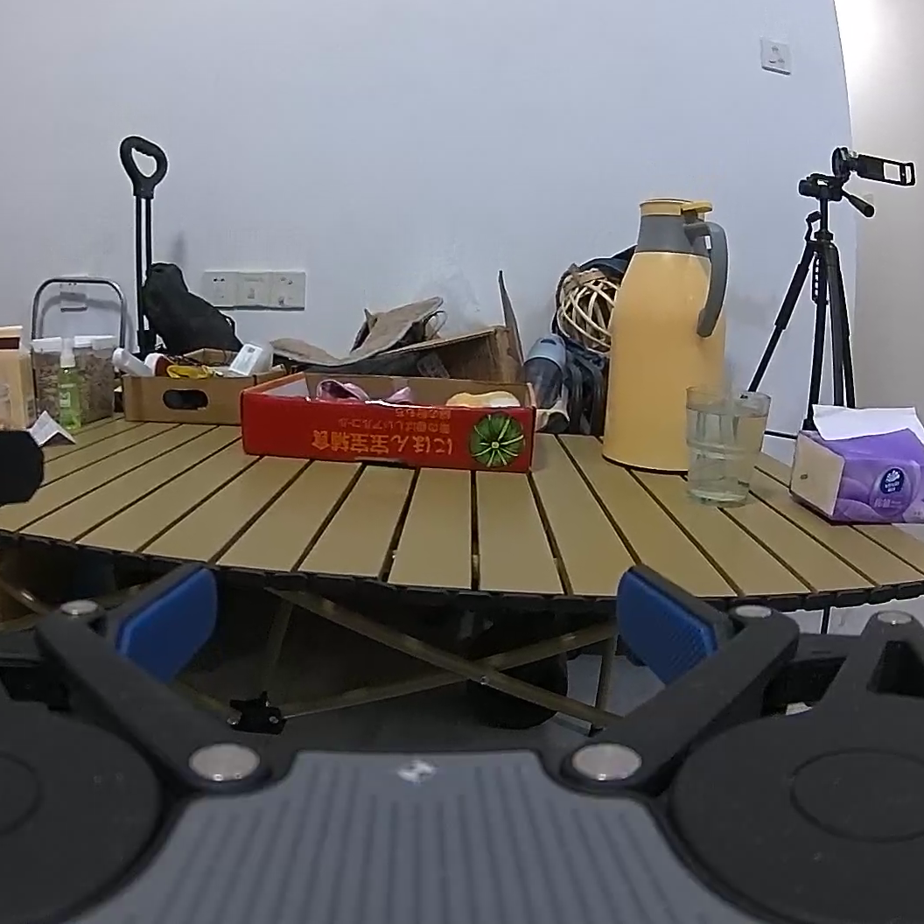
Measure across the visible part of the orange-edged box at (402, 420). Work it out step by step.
Actual size ≈ 32.4 cm
Edge pixels: (242, 412), (533, 428)
Size in the image = √((533 - 242)² + (428 - 412)²) = 291 px
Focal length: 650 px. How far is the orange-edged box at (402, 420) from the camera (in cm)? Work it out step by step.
Distance from the camera = focal length · actual size / size in the image = 650 · 32.4 / 291 = 72.4 cm
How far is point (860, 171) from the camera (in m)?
1.054
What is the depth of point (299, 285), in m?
1.481
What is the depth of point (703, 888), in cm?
3.8
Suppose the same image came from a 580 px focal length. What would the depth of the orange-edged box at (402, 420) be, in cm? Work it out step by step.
Distance from the camera = focal length · actual size / size in the image = 580 · 32.4 / 291 = 64.6 cm
